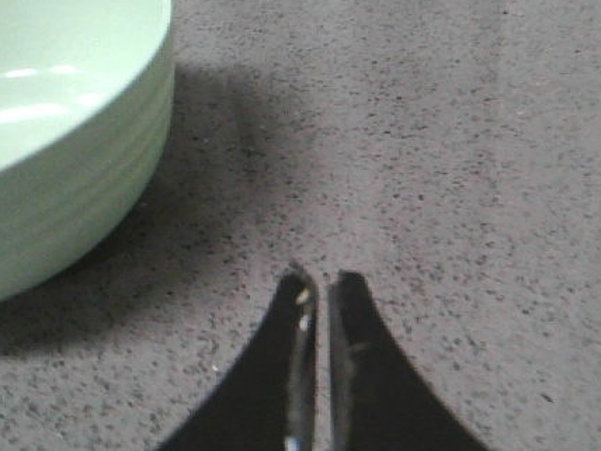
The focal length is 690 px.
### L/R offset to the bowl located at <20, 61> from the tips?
Left: 151 mm

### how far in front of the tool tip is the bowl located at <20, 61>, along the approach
254 mm

